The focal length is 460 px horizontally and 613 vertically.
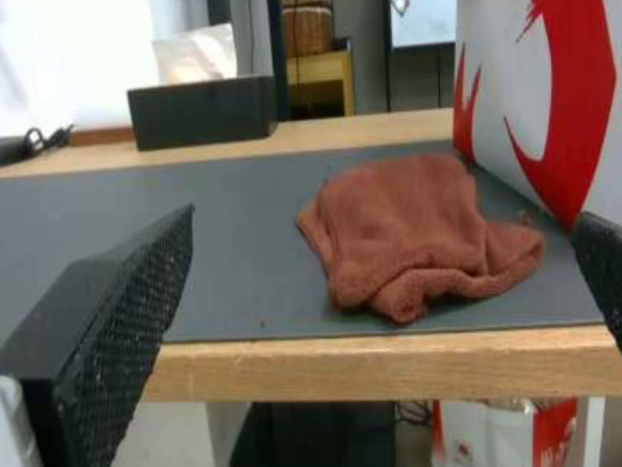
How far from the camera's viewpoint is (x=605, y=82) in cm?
26.0

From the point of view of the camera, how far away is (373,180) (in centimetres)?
34.1

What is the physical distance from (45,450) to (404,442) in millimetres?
1241

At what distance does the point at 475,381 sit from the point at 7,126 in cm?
108.1

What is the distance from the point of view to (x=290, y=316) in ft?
0.886

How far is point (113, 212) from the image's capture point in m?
0.487

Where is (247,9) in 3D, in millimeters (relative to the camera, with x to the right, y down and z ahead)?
(-171, -442, 1189)

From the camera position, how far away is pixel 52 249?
0.417m

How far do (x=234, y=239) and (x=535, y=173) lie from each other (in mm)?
241

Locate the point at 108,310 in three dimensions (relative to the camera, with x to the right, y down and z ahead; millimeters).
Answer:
(-36, 10, 85)

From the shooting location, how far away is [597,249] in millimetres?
106

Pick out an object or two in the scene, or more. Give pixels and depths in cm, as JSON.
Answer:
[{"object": "towel", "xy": [417, 237], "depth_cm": 26.3}, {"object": "bag", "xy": [605, 32], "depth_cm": 25.5}]

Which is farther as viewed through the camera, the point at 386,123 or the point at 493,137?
the point at 386,123

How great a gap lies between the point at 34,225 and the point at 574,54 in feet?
1.650

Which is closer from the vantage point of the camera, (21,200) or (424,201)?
(424,201)

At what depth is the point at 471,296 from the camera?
0.250m

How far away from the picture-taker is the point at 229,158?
64.5 cm

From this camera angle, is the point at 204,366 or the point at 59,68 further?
the point at 59,68
